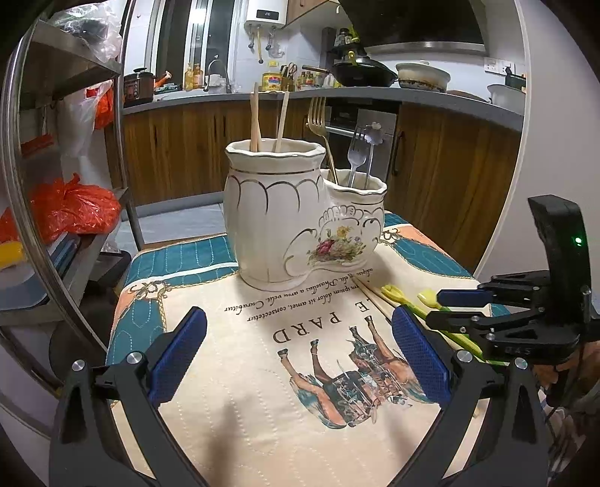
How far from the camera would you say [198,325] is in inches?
3.99

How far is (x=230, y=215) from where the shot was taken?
186 mm

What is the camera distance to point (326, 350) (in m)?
0.171

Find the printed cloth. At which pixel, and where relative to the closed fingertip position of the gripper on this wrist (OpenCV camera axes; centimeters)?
[263, 374], offset (-2.5, 5.9, 1.8)

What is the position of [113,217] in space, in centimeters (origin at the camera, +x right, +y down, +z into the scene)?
(-43.2, -6.6, 41.3)

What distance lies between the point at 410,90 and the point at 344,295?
632 mm

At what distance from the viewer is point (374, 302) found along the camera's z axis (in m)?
0.220

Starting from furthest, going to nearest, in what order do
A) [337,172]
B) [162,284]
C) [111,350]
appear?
1. [337,172]
2. [162,284]
3. [111,350]

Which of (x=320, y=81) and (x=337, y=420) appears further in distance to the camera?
(x=320, y=81)

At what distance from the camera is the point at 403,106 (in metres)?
0.565

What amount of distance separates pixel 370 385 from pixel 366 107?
877mm

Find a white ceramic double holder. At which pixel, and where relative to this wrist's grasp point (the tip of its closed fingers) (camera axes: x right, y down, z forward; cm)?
(277,217), offset (-1.4, -5.6, 4.2)

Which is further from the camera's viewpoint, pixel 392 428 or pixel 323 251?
pixel 323 251

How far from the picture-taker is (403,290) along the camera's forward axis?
237 millimetres

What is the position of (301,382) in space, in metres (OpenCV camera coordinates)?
(0.003, 0.099, 0.146)

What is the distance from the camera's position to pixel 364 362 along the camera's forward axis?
16.1cm

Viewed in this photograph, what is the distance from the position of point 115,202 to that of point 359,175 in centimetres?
57.5

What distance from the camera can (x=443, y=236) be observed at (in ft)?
1.829

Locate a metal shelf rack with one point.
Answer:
(67, 75)

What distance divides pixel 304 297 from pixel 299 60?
205.4 centimetres
